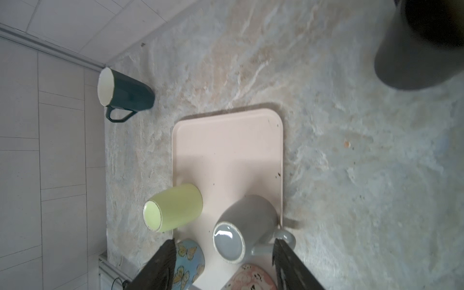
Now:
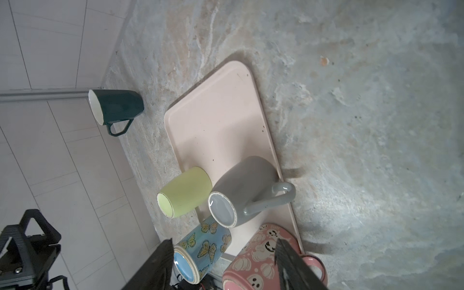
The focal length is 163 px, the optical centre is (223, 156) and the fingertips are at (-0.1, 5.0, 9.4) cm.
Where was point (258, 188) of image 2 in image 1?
[263, 230]
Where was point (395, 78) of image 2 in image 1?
[396, 179]
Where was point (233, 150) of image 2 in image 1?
[239, 183]
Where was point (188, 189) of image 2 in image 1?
[182, 205]
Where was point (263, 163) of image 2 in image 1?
[268, 205]
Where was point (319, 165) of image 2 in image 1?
[319, 225]
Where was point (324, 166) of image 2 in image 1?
[323, 227]
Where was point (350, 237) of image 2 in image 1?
out of view
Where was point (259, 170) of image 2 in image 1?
[266, 213]
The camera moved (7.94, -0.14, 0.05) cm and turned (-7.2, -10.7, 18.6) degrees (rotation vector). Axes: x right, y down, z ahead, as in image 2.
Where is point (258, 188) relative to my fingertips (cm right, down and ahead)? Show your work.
Same point in image 1: (263, 230)
Lens distortion: small
Without the rotation = (263, 230) rotated by (7.2, 10.7, -18.6) degrees = (314, 190)
Shift in x = 314 - 258 = 56 px
Pixels from centre = 314 - 223 = 91 px
Depth = (focal length × move right - pixels from centre × move ahead) / shift = (163 × 7.94 - 91 × 0.05) / 56 = (1294.22 - 4.55) / 56 = 1289.67 / 56 = 23.0 cm
Right of the camera ≈ 4.9 cm
Down from the camera ≈ 4.3 cm
Offset = (right, down, depth) - fingertips = (4.9, 4.3, 23.0) - (-0.1, 5.0, 9.4) = (5.0, -0.7, 13.6) cm
Would the fingertips close on that exact spot? no
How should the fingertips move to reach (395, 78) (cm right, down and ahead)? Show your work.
Same point in image 1: (396, 179)
Lens distortion: small
Without the rotation = (396, 179) rotated by (7.2, 10.7, -18.6) degrees = (475, 84)
Shift in x = 475 - 395 = 80 px
Pixels from centre = 475 - 223 = 252 px
Depth = (focal length × move right - pixels from centre × move ahead) / shift = (163 × 7.94 - 252 × 0.05) / 80 = (1294.22 - 12.6) / 80 = 1281.62 / 80 = 16.0 cm
Right of the camera ≈ 16.9 cm
Down from the camera ≈ -7.2 cm
Offset = (right, down, depth) - fingertips = (16.9, -7.2, 16.0) - (-0.1, 5.0, 9.4) = (17.0, -12.2, 6.6) cm
Would the fingertips close on that exact spot? no
